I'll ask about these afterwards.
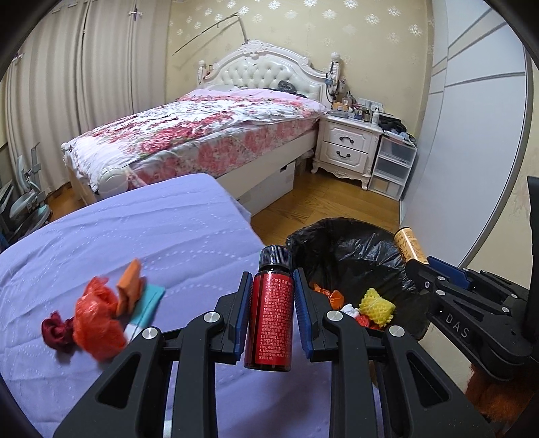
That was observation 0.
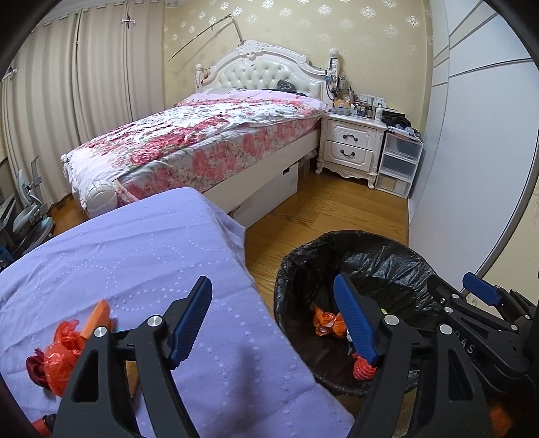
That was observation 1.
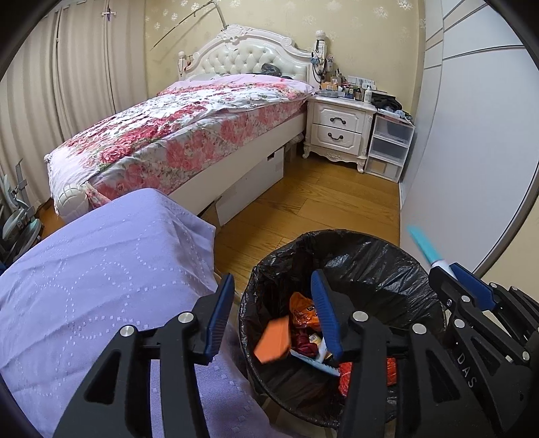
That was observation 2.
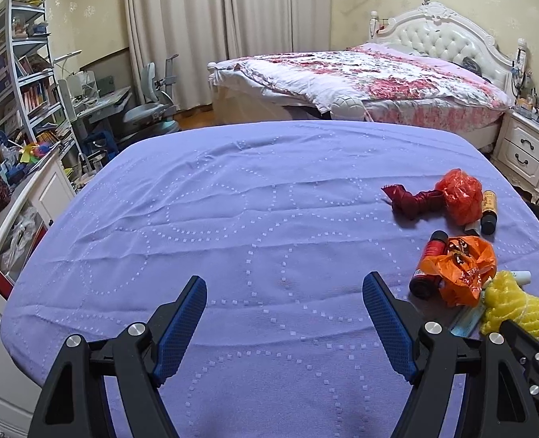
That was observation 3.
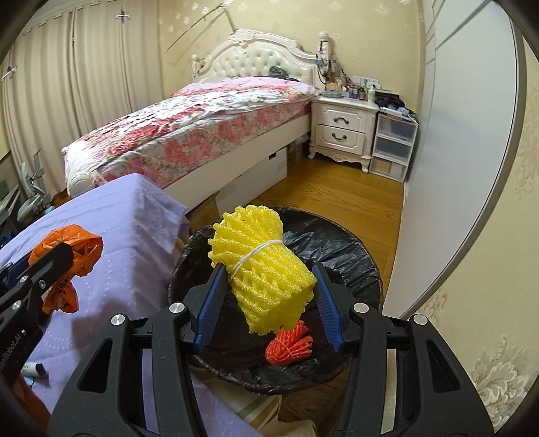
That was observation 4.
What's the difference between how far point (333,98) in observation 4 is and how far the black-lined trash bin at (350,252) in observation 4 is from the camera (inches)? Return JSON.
{"answer_in": 43.9}
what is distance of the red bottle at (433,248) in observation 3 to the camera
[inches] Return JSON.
{"answer_in": 6.9}
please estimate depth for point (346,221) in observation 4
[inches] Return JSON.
{"answer_in": 44.5}
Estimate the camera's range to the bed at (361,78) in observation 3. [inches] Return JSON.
{"answer_in": 28.0}
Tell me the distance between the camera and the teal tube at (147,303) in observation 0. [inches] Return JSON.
{"answer_in": 6.0}
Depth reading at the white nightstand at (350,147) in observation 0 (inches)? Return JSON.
{"answer_in": 60.3}
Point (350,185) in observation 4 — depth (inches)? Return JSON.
{"answer_in": 56.0}
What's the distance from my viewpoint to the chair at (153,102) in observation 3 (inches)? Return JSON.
{"answer_in": 74.4}
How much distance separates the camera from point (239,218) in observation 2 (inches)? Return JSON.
{"answer_in": 45.6}
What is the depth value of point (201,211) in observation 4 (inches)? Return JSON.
{"answer_in": 38.4}
